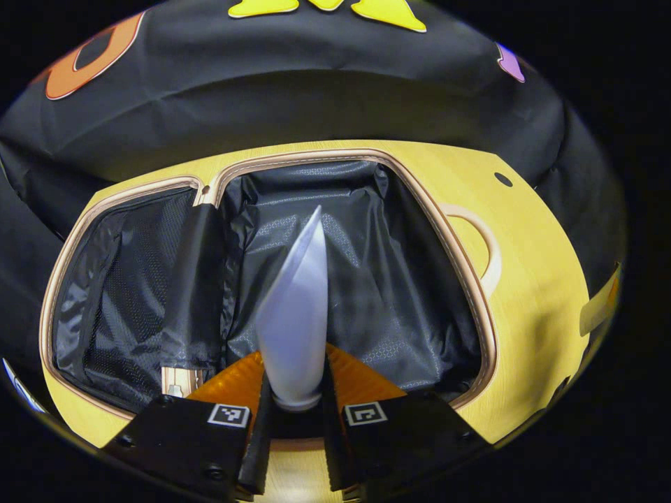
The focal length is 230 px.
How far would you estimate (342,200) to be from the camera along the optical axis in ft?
0.871

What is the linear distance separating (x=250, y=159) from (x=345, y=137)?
232 mm

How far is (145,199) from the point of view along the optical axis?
19.5 cm

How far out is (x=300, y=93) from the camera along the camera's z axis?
0.273 metres

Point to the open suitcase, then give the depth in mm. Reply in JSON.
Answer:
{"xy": [468, 293], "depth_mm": 150}

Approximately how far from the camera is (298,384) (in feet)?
0.296

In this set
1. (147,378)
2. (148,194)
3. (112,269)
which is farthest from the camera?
(148,194)

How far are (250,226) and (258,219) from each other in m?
0.014

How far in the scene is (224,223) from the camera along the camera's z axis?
0.636 feet

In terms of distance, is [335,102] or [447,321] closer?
[447,321]

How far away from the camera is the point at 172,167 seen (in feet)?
1.038

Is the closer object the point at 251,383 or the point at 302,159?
the point at 251,383

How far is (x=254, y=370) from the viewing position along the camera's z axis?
10.0 centimetres

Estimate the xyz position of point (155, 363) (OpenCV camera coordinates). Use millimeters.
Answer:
(-139, 104, 111)

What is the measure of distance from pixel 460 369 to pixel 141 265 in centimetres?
31.6

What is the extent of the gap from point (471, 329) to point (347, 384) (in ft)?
0.379

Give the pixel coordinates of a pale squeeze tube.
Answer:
(296,321)

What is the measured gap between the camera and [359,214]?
0.256 metres

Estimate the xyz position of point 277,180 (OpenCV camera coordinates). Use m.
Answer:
(-0.067, -0.096, 0.244)
